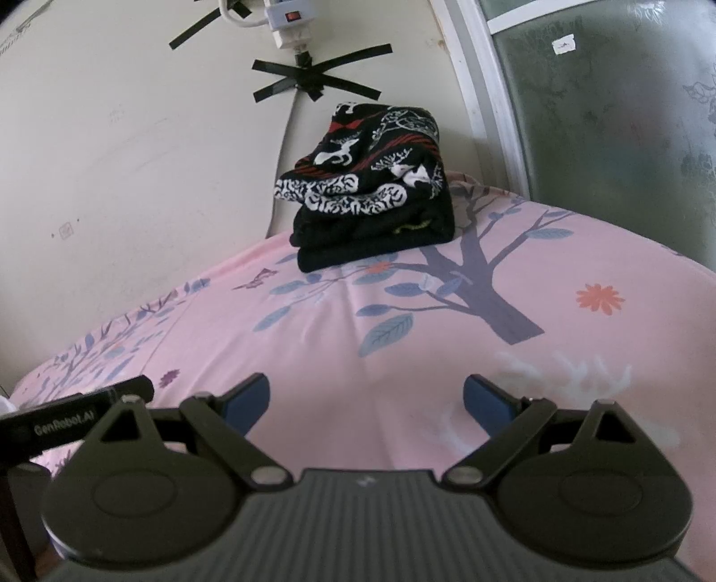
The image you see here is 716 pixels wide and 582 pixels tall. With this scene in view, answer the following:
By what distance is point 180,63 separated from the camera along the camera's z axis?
0.35 metres

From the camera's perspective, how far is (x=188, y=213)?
45.2 cm

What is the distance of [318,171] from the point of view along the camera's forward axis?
1.166ft

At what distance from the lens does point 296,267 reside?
0.40 meters

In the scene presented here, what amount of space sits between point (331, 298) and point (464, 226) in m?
0.16

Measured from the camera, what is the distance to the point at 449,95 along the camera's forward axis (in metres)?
0.47

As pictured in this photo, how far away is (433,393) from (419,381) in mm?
12

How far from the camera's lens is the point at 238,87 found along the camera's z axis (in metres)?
0.40

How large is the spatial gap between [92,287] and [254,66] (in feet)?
1.53

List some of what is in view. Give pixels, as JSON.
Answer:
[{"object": "black strap", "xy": [67, 419]}, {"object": "window pane", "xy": [563, 46]}]

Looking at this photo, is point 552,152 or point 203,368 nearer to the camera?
point 203,368

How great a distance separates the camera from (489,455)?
62 mm

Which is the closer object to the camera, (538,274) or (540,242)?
(538,274)

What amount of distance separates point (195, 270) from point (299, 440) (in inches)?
17.20

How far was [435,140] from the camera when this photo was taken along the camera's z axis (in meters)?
0.31

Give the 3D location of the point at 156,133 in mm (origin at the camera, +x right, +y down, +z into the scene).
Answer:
(-331, -251, 385)

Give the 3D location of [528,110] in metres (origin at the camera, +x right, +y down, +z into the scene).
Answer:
(0.218, -0.262, 0.379)

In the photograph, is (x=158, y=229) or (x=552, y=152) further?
(x=158, y=229)
